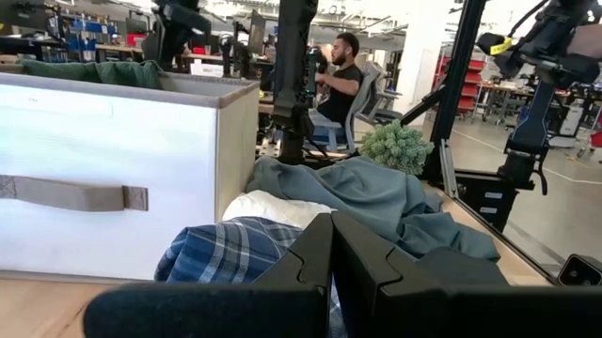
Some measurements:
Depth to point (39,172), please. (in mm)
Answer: It's 299 millimeters away.
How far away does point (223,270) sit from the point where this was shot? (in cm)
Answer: The camera is 17.5 centimeters from point (223,270).
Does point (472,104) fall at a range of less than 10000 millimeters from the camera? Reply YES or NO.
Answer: YES
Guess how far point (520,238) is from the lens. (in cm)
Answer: 209.5 centimeters or so.
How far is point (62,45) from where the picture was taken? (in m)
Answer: 3.522 meters from the camera.
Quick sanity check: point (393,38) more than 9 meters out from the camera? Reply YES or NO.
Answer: NO
